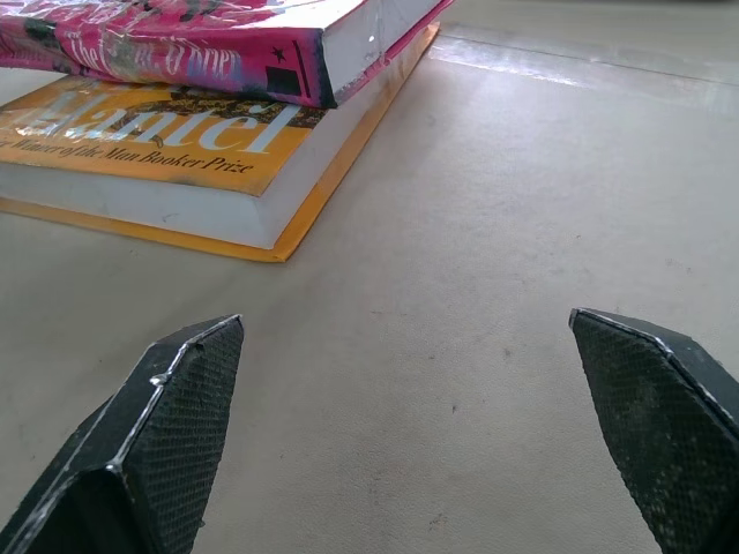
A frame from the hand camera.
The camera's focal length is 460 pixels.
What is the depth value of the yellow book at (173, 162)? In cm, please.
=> Roughly 14.5 cm from the viewpoint.
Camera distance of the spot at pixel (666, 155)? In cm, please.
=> Its depth is about 16.1 cm.
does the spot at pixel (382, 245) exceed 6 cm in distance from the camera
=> Yep.
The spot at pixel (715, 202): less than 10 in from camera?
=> Yep.
